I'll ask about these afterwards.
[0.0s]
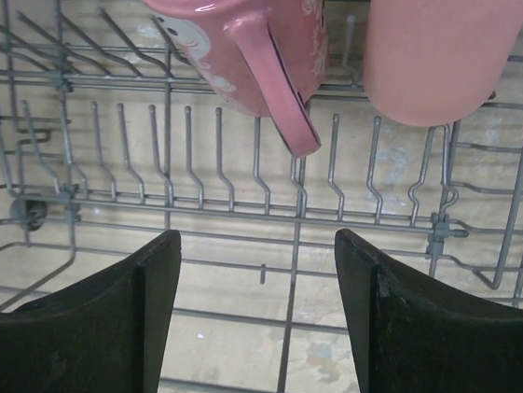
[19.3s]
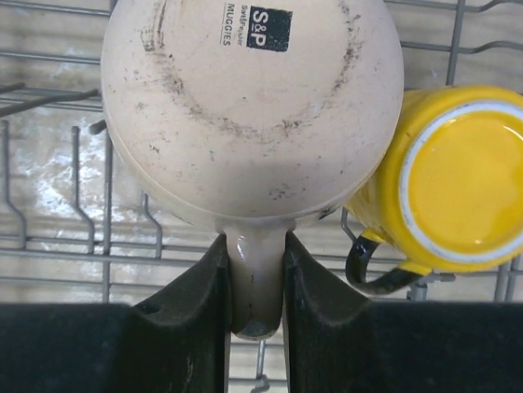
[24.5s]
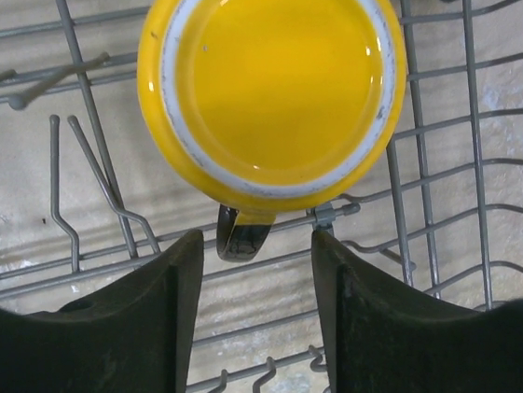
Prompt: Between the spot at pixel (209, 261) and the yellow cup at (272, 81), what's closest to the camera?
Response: yellow cup at (272, 81)

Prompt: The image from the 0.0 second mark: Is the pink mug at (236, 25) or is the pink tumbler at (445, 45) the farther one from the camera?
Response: pink tumbler

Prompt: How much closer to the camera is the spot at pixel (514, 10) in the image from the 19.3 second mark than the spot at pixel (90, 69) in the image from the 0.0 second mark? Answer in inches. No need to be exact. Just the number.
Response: 2

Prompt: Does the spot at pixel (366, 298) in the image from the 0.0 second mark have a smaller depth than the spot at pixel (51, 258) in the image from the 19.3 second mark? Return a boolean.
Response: True

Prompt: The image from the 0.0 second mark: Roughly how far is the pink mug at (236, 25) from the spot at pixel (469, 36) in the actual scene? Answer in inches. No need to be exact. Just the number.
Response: 4

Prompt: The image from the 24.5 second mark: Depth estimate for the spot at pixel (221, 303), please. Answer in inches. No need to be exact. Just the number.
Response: 10

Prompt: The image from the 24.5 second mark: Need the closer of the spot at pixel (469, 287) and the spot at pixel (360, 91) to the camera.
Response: spot at pixel (360, 91)

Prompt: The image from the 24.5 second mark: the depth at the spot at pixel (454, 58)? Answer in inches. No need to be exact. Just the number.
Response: 10

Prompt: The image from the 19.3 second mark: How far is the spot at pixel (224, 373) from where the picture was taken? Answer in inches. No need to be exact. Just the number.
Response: 5

